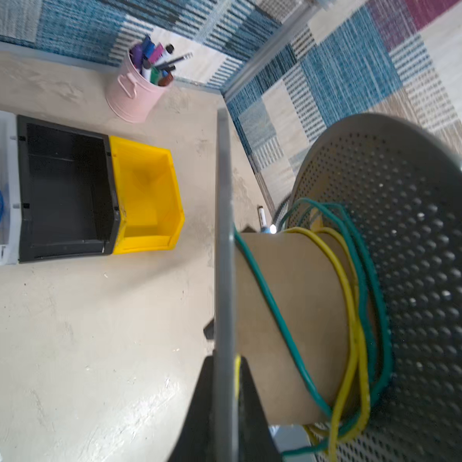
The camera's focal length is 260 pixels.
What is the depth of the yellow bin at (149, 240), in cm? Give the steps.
True size: about 18.4 cm
Opposite edges: (146, 145), (149, 251)
Apparent size = sqrt((149 - 146)^2 + (251 - 145)^2) = 106 px
Depth = focal length * true size / apparent size = 260 * 18.4 / 106 = 45.1 cm
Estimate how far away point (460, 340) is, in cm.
6.8
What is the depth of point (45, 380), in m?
0.34
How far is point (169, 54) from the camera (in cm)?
51.7
